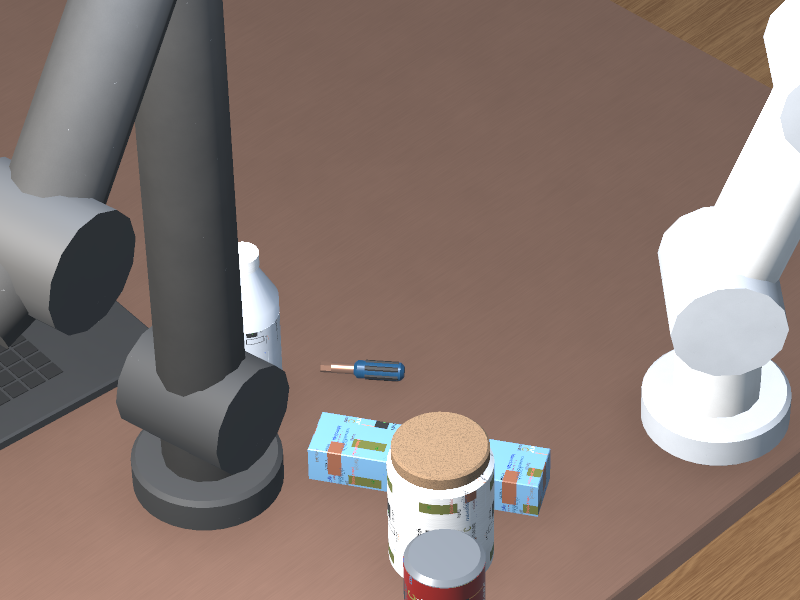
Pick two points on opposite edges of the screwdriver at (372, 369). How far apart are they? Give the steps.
True size ~ 7.6 cm
Edge pixels: (320, 366), (404, 372)
Size in the image = sqrt((404 - 320)**2 + (372 - 366)**2) = 84 px
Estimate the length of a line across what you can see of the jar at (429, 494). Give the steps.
True size ~ 8.7 cm
Edge pixels: (387, 494), (493, 494)
Size in the image = 493 - 387 = 106 px
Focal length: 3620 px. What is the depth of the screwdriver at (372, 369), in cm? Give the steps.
Depth = focal length * true size / size in the image = 3620 * 7.6 / 84 = 327.5 cm
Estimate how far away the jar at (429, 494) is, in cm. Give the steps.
Depth = focal length * true size / size in the image = 3620 * 8.7 / 106 = 297.1 cm
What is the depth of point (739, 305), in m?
3.030
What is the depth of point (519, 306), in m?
3.302
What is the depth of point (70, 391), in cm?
320.6
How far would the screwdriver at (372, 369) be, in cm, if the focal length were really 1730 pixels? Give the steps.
Depth = focal length * true size / size in the image = 1730 * 7.6 / 84 = 156.5 cm
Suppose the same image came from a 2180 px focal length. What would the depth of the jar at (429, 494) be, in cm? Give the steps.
Depth = focal length * true size / size in the image = 2180 * 8.7 / 106 = 178.9 cm
